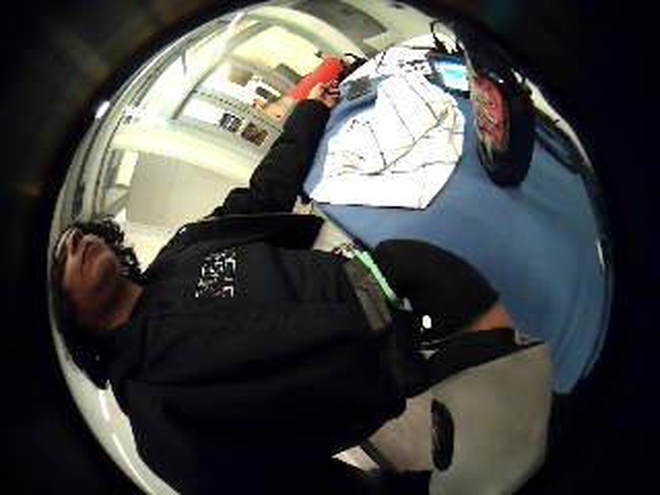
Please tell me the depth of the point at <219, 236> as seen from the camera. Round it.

Roughly 24 centimetres from the viewpoint.

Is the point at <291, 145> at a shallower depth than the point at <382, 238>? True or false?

False

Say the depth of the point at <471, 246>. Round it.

It's roughly 15 centimetres from the lens.

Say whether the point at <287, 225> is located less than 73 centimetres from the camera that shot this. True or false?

True

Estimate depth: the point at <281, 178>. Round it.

The depth is 32 centimetres.

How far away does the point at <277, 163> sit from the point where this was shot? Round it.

Around 30 centimetres.

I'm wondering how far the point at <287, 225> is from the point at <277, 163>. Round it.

They're about 16 centimetres apart.

